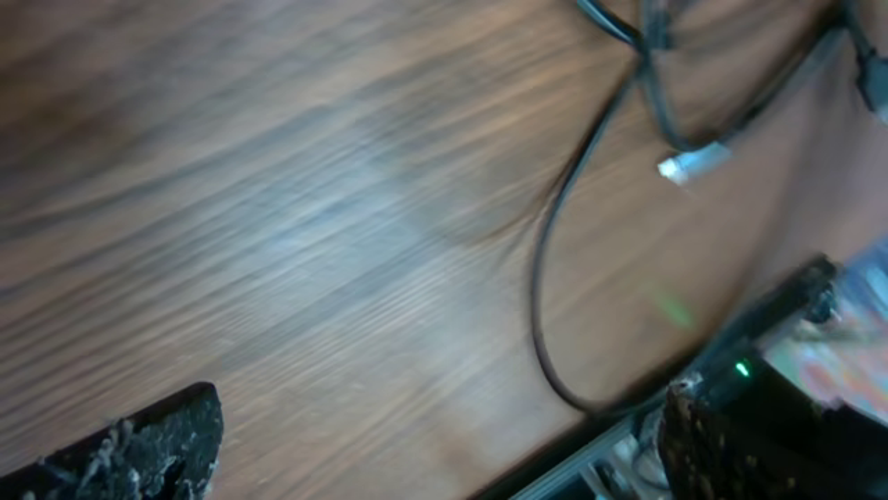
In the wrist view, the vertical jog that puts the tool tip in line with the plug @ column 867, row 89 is 42 millimetres up.
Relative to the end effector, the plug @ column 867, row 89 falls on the right.
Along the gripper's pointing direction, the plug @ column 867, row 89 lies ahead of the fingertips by 206 millimetres.
